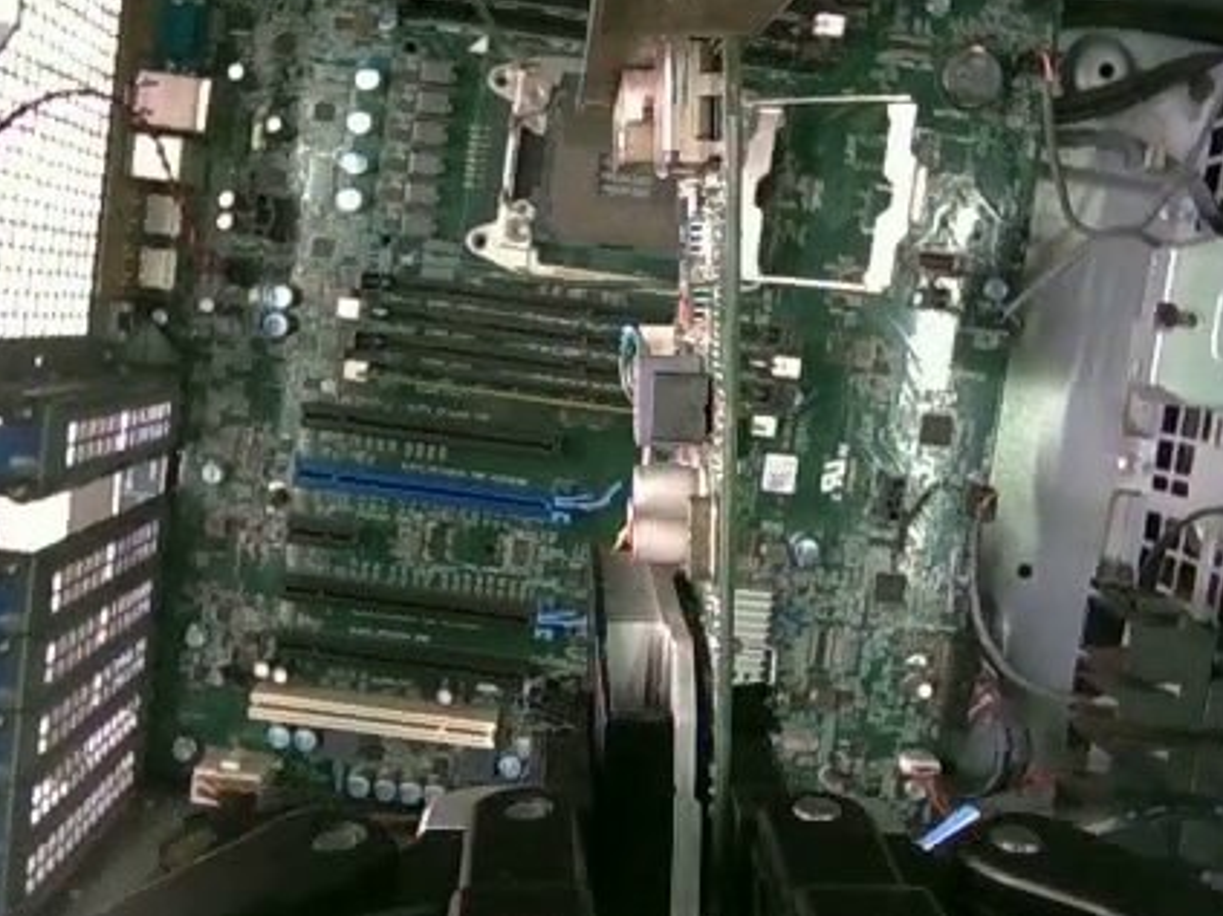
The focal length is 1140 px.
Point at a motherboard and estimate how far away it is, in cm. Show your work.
Position in the image: (492, 353)
Opposite edges: (151, 326), (997, 409)
Size in pixels = sqrt((997 - 151)^2 + (409 - 326)^2) = 850 px
Real size ≈ 29.8 cm
Depth = focal length * real size / size in pixels = 1140 * 29.8 / 850 = 40.0 cm
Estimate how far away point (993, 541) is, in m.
0.410
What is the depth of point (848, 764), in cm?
41.0
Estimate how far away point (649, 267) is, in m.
0.396
